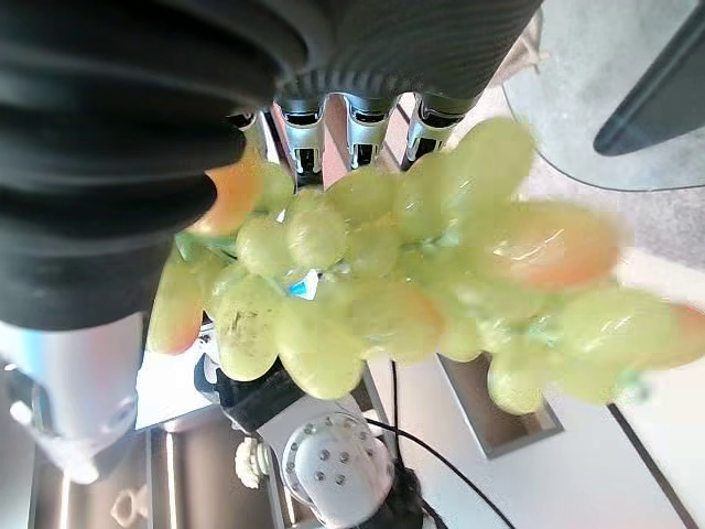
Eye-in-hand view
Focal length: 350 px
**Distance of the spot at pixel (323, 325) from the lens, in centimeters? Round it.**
approx. 9 cm

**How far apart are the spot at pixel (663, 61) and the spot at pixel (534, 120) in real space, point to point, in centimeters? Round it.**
approx. 26 cm

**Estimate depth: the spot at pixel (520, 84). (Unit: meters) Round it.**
approx. 0.70 m

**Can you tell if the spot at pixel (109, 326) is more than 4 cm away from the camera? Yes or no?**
yes

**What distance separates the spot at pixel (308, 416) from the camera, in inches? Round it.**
approx. 9 in

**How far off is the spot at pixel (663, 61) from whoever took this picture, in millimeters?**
approx. 452 mm

